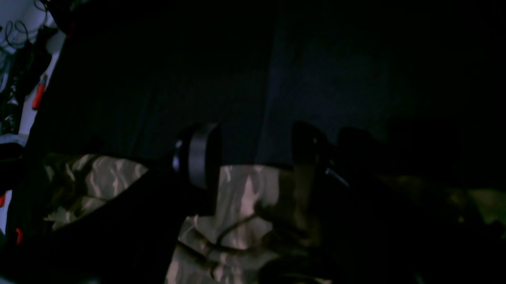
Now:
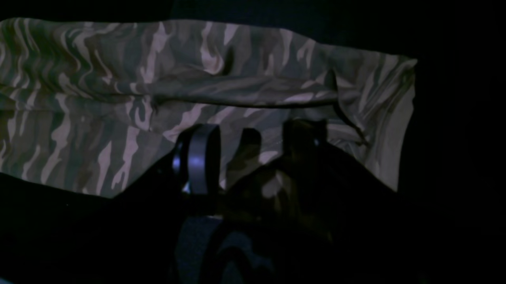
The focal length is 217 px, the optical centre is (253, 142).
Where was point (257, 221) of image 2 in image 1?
out of view
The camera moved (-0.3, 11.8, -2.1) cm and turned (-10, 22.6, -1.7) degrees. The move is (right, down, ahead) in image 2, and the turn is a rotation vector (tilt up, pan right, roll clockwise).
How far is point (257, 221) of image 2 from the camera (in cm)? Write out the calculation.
Match in image 1: out of view, so can't triangulate
Depth: about 18.5 cm
